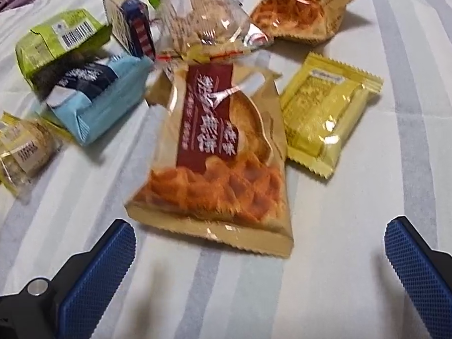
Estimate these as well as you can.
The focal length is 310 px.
If the arm slides the gold packet located at (326,98) to the right in the image, does that move it toward or away from the green packet located at (58,44)? Format: JSON
=> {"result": "away from"}
Suppose I rotate this shot 90° counterclockwise to make it portrait. Will the green packet located at (58,44) sit higher or lower in the frame than the gold packet located at (326,98)? Format: JSON
=> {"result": "lower"}
